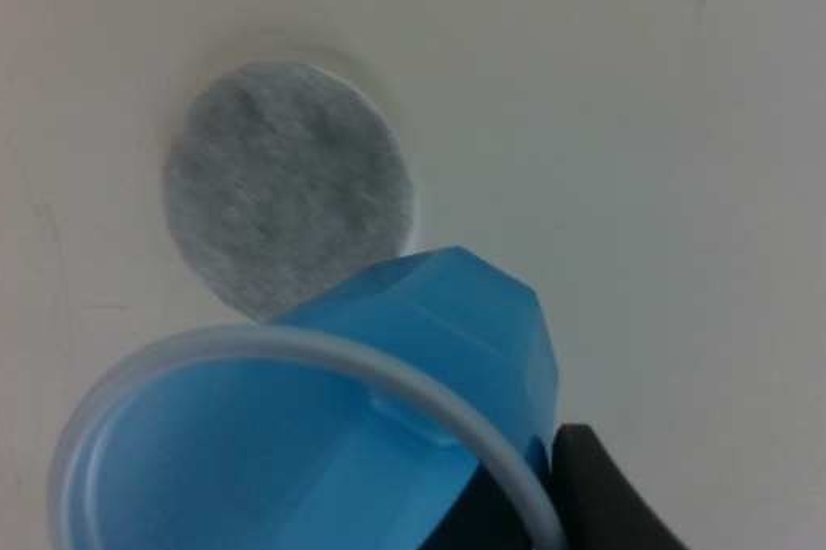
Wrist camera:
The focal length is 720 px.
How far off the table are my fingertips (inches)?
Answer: 4.9 in
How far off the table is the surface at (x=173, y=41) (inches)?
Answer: 0.0 in
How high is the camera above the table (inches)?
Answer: 9.4 in
